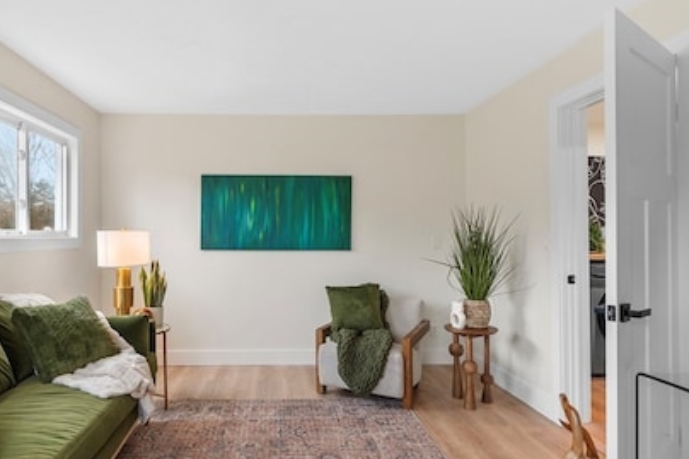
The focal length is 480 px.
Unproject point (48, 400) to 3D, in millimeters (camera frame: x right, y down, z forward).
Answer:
(-1401, 807, 2097)

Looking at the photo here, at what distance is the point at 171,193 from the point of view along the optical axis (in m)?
4.37

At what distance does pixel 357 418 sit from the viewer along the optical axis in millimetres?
3292

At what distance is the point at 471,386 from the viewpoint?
355 cm

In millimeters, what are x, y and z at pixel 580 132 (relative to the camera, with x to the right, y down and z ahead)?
(1492, -626, 3329)

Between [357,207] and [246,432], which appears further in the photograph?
[357,207]

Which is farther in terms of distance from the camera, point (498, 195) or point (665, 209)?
point (498, 195)

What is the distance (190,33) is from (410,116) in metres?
2.53

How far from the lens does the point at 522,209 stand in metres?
3.77

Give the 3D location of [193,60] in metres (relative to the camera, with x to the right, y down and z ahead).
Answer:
(-1.01, -1.12, 3.08)

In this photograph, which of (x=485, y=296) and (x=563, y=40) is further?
(x=485, y=296)

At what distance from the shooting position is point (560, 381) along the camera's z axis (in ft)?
11.0

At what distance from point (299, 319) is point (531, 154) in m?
2.42

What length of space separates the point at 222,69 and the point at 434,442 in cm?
278

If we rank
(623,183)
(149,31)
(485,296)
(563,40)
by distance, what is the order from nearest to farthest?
(623,183) → (149,31) → (563,40) → (485,296)

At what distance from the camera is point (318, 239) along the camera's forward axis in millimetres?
4550

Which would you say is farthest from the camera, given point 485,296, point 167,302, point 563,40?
point 167,302

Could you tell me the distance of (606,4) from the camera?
2646 millimetres

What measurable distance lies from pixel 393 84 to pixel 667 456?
2783 millimetres

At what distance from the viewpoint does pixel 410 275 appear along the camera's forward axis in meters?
4.69

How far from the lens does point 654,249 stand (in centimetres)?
218

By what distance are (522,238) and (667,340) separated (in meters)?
1.58

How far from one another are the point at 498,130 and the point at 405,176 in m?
0.93
